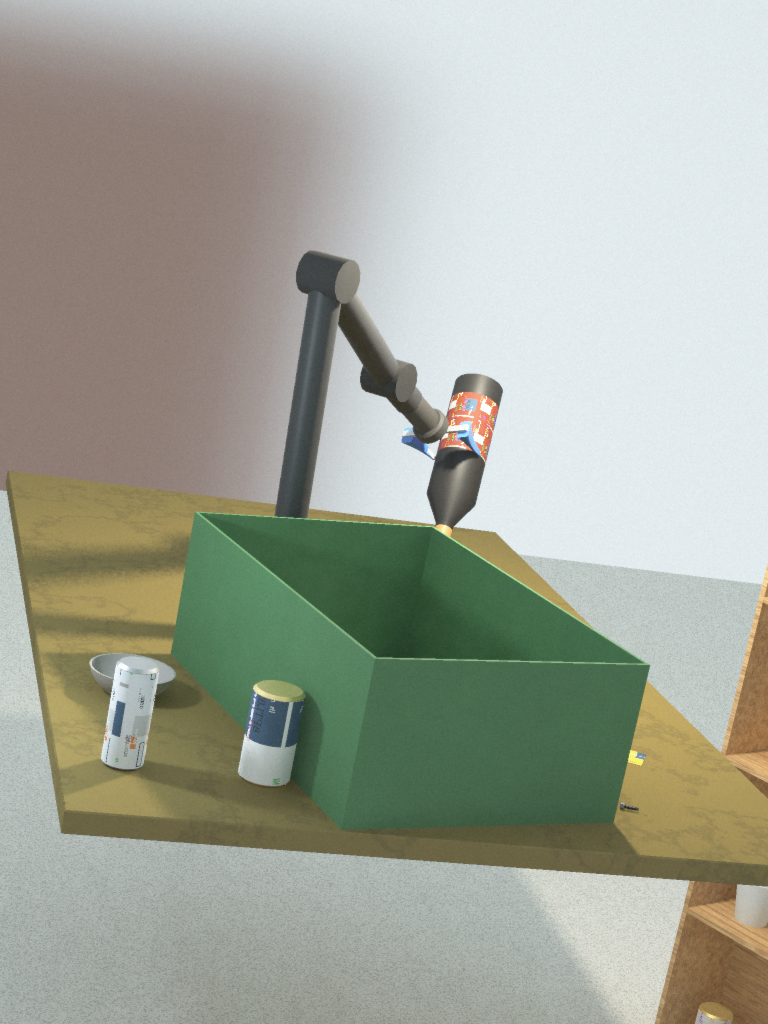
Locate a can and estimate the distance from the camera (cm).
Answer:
[271, 733], 231.9 cm

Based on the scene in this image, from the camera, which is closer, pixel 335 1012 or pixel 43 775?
pixel 335 1012

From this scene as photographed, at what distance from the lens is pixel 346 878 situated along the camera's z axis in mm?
4154

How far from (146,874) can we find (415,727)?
6.156 ft

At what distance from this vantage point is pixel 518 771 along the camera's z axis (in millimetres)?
2353

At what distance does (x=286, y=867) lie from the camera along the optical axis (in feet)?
13.62

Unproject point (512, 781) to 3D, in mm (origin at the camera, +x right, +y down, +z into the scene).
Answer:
(161, 338, 2353)

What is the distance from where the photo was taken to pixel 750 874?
2.40 meters

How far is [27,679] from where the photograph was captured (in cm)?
498.4

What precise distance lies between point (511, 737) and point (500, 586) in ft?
1.39

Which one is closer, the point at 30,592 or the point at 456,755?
the point at 456,755

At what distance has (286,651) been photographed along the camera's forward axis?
242.1 cm

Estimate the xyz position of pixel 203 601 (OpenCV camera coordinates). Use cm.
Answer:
(-25.7, 12.8, 267.1)

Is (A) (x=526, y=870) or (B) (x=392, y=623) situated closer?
(B) (x=392, y=623)

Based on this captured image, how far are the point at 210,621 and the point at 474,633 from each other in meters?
0.40

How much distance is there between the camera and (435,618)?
287.7cm

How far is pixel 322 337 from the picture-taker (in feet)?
9.11

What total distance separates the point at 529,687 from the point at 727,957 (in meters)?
1.60
